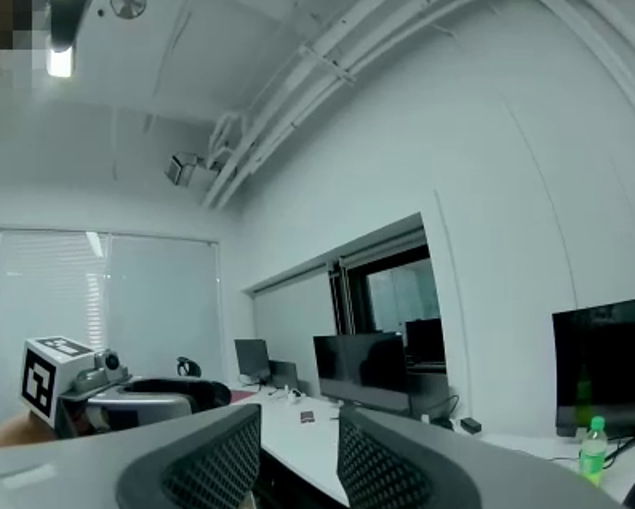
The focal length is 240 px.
### Taking depth into account, what's the distance between pixel (245, 335) and pixel (227, 373)?
(1) 3.0 feet (2) 1.5 feet
(2) 1.5 feet

### Distance of pixel (189, 172) from the lens?
(1) 19.2 feet (2) 29.7 feet (3) 12.4 feet (4) 8.0 feet
(4) 8.0 feet

### Please report the distance between the lens and pixel (242, 293).
(1) 4.3 feet (2) 8.6 feet (3) 2.2 feet (4) 1.1 feet
(2) 8.6 feet

